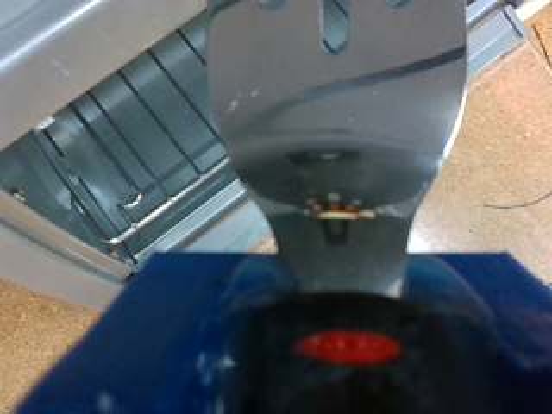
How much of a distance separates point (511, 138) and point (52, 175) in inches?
12.48

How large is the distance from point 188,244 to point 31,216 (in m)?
0.12

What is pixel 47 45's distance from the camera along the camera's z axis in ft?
0.48

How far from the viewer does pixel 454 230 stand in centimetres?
38.1

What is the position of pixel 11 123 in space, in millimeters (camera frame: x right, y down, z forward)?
(-79, -24, 153)

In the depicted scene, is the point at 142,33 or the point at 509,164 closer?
the point at 142,33

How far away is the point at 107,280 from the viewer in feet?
0.82

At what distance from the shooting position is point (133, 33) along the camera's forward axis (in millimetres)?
157

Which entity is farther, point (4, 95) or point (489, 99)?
point (489, 99)

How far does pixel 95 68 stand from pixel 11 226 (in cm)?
6.5

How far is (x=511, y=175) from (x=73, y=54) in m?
0.33

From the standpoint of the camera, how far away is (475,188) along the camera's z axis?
38.8 centimetres

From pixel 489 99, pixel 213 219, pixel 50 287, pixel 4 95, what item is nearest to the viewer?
pixel 4 95

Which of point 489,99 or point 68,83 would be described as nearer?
point 68,83

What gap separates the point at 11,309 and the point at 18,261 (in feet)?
0.68

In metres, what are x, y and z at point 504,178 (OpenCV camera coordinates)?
(0.161, -0.020, 0.389)

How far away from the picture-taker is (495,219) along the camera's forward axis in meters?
0.38

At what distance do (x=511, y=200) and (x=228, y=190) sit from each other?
0.21 meters

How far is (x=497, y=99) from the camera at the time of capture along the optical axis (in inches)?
15.85

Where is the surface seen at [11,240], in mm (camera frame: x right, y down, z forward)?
(-94, 12, 182)

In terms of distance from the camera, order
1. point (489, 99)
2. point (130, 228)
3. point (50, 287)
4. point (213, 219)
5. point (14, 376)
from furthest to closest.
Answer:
point (489, 99) > point (14, 376) > point (213, 219) > point (130, 228) > point (50, 287)

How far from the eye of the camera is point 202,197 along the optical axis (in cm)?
29.7

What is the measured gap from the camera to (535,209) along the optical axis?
0.38 m
